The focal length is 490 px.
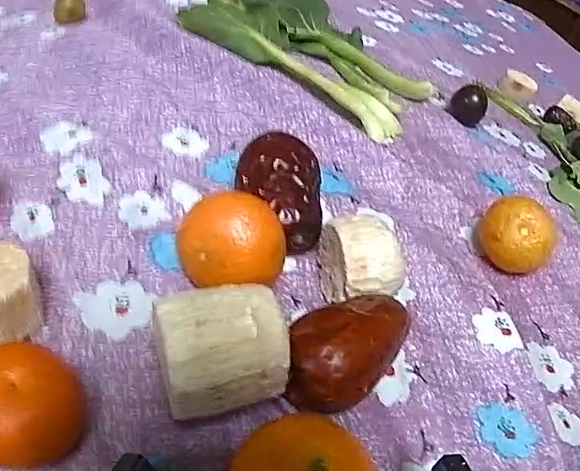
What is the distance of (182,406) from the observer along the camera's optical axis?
0.11 metres

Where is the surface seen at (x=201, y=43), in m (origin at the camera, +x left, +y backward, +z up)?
(0.053, -0.283, 0.120)

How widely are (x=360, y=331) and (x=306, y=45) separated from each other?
23.1 cm

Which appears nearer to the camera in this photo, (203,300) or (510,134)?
(203,300)

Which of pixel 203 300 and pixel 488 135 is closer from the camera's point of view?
pixel 203 300

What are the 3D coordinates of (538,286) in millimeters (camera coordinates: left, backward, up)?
(-109, -196, -19)

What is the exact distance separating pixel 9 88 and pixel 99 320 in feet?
0.54

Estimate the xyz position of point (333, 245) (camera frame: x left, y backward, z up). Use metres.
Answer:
(-0.014, -0.159, -0.003)

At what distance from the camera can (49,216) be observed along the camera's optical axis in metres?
0.17

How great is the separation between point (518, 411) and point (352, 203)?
104 mm

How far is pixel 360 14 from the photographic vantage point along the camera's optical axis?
1.310ft

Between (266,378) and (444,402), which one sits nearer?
(266,378)

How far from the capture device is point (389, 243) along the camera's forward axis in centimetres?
15.6

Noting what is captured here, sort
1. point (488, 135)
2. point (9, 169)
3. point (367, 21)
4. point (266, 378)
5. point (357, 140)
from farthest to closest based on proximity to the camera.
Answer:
point (367, 21), point (488, 135), point (357, 140), point (9, 169), point (266, 378)

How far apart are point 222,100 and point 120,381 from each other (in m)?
0.16

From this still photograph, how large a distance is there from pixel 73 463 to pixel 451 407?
4.60 inches

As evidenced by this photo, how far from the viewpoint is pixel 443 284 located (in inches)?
7.09

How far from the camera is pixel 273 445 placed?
0.10m

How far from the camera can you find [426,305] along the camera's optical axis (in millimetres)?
174

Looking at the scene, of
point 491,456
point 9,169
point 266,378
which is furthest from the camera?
point 9,169

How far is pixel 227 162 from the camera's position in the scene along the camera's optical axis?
0.678 feet

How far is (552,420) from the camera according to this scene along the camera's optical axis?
5.83 inches

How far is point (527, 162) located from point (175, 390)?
25.7 centimetres
